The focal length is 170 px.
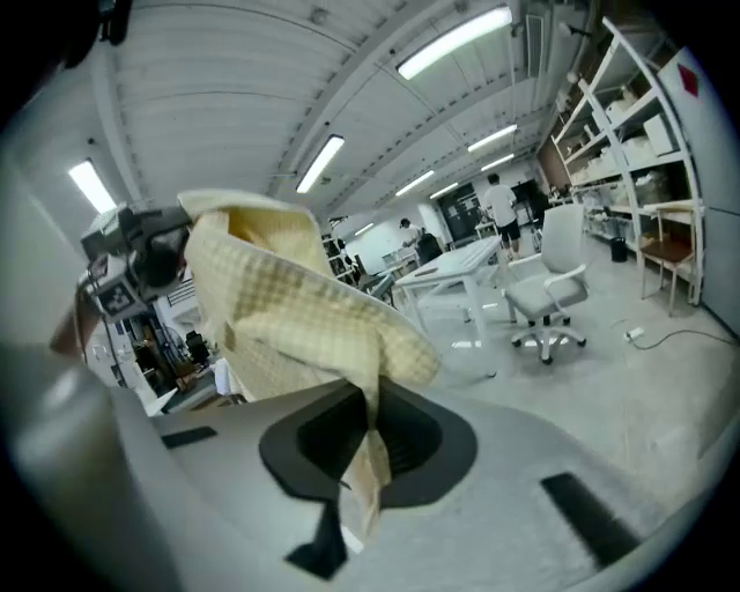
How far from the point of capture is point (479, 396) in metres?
0.90

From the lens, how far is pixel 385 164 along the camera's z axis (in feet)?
10.29

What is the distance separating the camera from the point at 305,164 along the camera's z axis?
2.38 m

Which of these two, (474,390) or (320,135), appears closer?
(474,390)

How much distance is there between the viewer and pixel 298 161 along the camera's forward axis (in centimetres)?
220.7

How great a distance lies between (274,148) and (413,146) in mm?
2445

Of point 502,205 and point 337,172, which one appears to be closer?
point 502,205

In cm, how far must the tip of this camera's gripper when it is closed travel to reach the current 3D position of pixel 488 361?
121.6

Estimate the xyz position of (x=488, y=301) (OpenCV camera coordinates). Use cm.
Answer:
(148.4, 14.0, 197.3)

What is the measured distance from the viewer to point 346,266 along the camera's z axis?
13.338 feet

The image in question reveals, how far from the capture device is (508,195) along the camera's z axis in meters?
2.33

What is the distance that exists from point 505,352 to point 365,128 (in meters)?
3.30

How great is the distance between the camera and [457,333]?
65.99 inches

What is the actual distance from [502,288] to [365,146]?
318.4cm

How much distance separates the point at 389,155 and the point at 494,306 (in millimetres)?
3330

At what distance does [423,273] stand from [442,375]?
2.677 feet

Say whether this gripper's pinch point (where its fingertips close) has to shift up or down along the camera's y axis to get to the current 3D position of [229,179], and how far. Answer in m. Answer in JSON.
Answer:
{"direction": "up", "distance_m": 1.615}

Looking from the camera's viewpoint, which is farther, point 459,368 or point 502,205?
point 502,205

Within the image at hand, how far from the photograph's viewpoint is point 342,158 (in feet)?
8.79

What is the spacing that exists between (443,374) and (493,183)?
3230 millimetres

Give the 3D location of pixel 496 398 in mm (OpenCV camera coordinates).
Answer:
(752, 653, 816)

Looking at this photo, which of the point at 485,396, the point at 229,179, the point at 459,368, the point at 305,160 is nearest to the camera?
the point at 485,396

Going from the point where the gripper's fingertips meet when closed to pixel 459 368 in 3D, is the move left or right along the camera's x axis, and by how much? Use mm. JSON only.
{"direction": "right", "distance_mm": 697}

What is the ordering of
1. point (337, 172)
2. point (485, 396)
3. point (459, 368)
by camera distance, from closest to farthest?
1. point (485, 396)
2. point (459, 368)
3. point (337, 172)

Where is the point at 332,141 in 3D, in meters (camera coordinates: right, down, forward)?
(-0.476, -1.790, 1.689)

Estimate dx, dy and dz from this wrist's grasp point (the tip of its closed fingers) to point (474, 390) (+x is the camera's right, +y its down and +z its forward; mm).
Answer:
(685, 609, 853)

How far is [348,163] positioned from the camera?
9.525 ft
